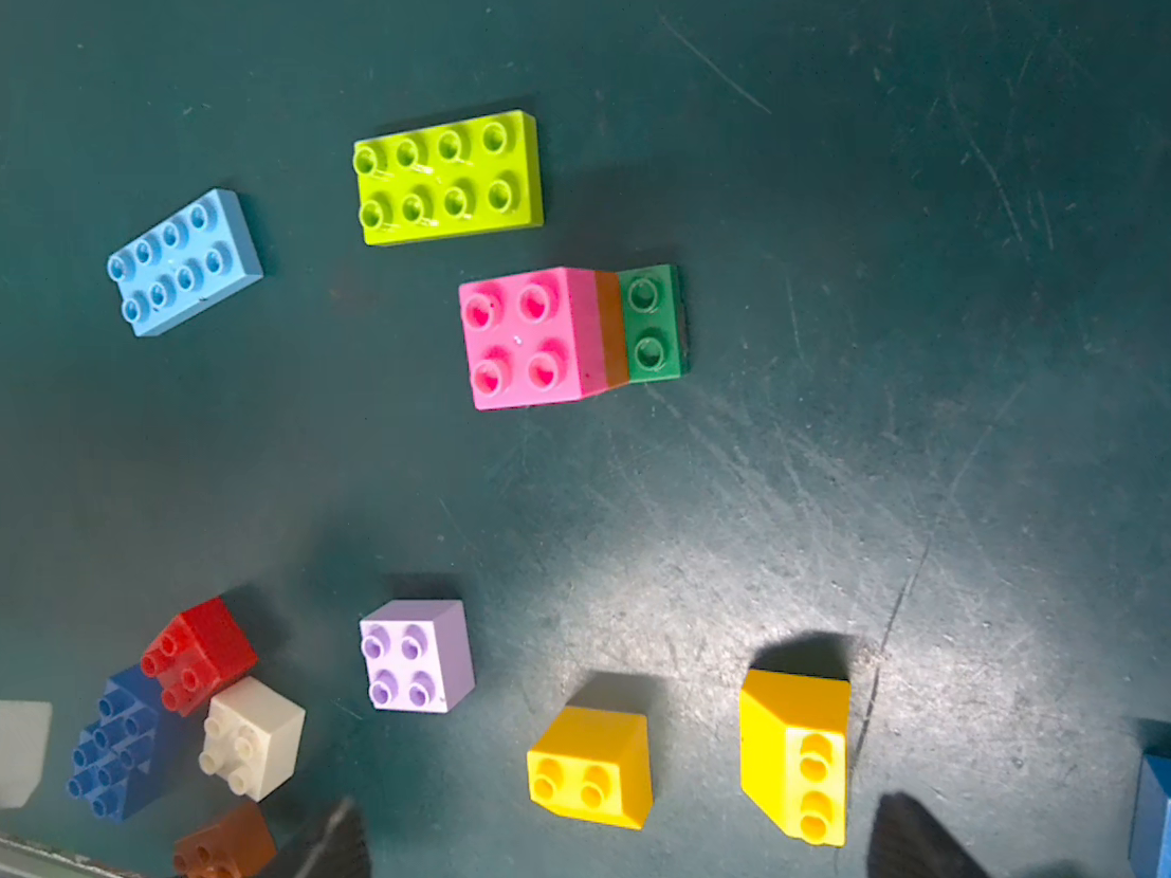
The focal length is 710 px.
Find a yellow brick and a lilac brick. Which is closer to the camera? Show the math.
Yellow brick: pixel (588, 758), depth: about 22.3 cm
Lilac brick: pixel (412, 635), depth: about 24.7 cm
Compare the depths: 22.3 < 24.7
Closer: yellow brick
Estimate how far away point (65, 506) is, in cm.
33.8
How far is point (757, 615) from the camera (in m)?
0.226
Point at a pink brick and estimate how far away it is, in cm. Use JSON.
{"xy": [532, 327], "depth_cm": 18.4}
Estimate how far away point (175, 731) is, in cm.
32.0
